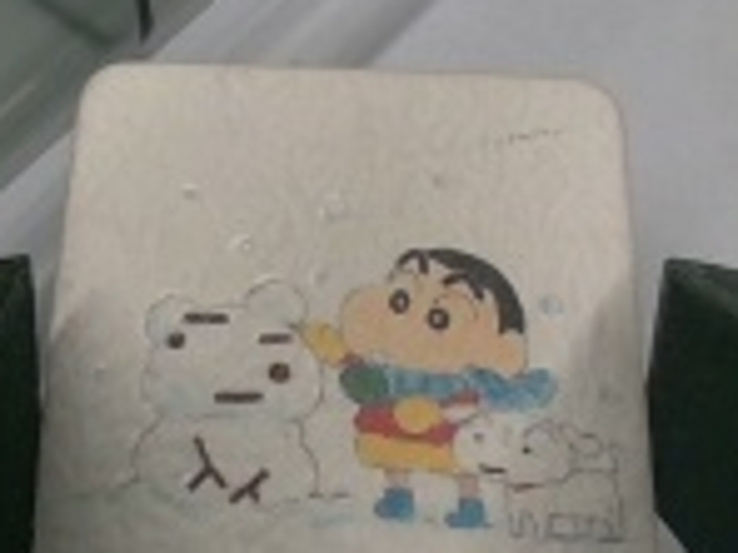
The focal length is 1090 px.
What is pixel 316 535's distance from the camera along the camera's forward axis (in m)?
0.09

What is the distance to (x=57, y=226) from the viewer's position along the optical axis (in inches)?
5.49

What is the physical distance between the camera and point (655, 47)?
160 millimetres

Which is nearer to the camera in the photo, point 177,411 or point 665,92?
point 177,411

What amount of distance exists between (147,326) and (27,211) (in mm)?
54

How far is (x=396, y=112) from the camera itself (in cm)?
10.5

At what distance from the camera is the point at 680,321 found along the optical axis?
94mm

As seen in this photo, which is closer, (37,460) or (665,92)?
(37,460)

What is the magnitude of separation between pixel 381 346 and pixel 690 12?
9.3 centimetres

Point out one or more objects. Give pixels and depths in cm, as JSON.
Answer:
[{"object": "square pale card", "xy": [346, 231], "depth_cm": 9.9}]

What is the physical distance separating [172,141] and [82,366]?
0.077 ft

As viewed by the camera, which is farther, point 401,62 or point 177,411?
point 401,62

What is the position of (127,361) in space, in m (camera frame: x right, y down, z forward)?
(-0.021, 0.007, 0.093)

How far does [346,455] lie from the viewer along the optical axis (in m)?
0.09

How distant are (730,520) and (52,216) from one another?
92mm

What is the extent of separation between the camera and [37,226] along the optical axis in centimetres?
13.9

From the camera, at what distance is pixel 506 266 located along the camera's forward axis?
9.9 centimetres

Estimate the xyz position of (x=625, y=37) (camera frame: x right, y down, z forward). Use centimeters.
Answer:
(3.6, -3.4, 16.1)
